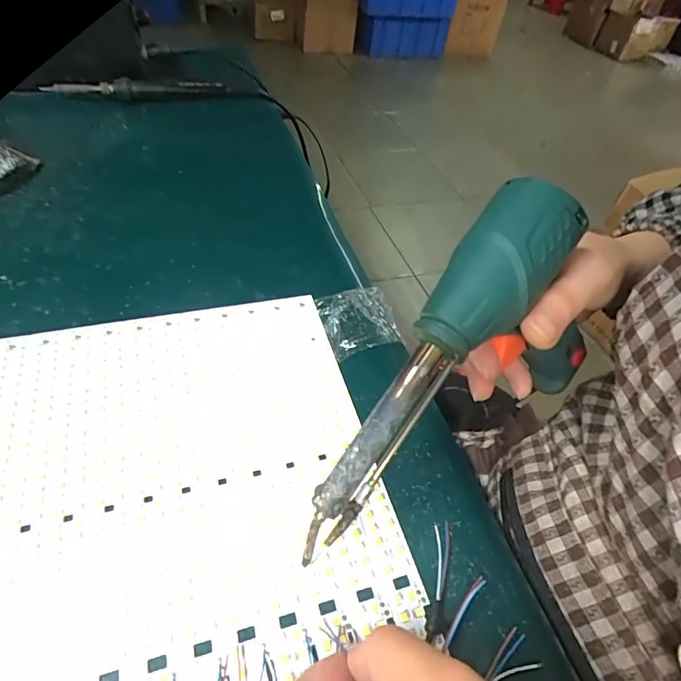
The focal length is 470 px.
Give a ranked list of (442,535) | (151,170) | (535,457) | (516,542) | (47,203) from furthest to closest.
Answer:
(151,170)
(47,203)
(535,457)
(516,542)
(442,535)

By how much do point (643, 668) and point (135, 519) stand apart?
249 millimetres

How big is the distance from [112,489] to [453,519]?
0.174 m

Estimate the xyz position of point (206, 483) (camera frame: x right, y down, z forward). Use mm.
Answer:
(-70, 74, 242)

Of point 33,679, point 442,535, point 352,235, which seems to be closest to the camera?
point 33,679

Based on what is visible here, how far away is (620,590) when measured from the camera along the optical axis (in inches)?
9.35

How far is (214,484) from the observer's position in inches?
9.51

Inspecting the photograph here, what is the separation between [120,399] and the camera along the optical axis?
0.266 metres

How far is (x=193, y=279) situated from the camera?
0.340 meters

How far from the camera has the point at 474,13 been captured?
235.5 centimetres

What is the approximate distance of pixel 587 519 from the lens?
0.854 ft

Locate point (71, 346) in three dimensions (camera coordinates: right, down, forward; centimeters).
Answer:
(-16.5, 0.4, 28.6)

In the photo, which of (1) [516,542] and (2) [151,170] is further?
(2) [151,170]

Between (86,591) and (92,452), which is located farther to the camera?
(92,452)

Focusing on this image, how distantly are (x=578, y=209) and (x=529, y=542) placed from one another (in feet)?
0.615

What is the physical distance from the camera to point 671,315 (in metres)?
0.197

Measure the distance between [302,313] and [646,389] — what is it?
0.206 metres

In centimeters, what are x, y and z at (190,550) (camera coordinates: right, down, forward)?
(-7.1, 9.9, 22.0)

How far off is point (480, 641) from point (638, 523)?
0.303ft

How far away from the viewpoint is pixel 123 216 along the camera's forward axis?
38.5 cm

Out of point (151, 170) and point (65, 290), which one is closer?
point (65, 290)

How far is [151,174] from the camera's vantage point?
42.7 centimetres

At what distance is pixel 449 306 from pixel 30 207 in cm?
35.6
